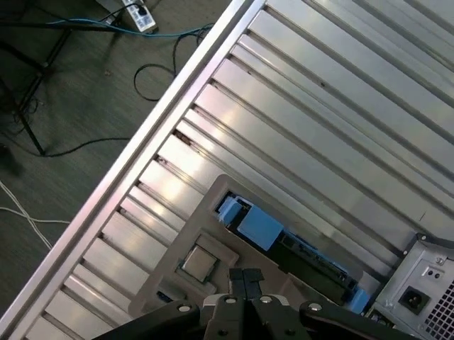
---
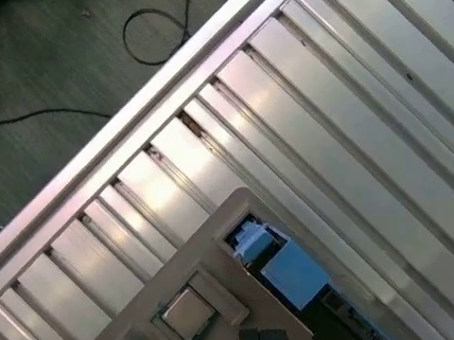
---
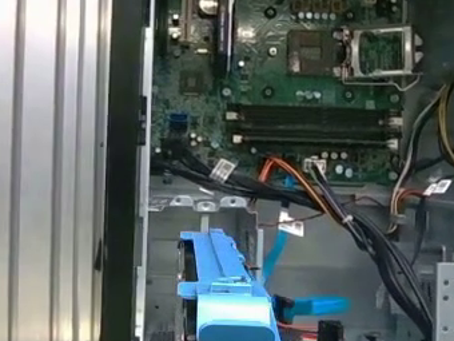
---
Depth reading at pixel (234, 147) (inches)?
19.1 in
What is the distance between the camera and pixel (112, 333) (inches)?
12.9 in
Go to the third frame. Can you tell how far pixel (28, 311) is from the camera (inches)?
19.5 in
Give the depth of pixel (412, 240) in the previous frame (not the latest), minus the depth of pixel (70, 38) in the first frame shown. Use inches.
-33.2 in
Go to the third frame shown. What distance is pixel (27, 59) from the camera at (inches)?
19.4 in
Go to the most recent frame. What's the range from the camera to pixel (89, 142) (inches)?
19.6 in
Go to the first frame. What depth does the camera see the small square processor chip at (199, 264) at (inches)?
13.1 in
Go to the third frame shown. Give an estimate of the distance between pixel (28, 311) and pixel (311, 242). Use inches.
10.9 in
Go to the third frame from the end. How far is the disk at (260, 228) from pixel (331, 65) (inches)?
10.6 in
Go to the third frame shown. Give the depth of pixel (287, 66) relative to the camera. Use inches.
19.4 in
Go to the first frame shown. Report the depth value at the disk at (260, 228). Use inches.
7.7 in
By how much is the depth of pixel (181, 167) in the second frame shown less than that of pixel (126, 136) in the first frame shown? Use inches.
33.0 in
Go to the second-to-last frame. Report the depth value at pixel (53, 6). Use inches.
48.2 in
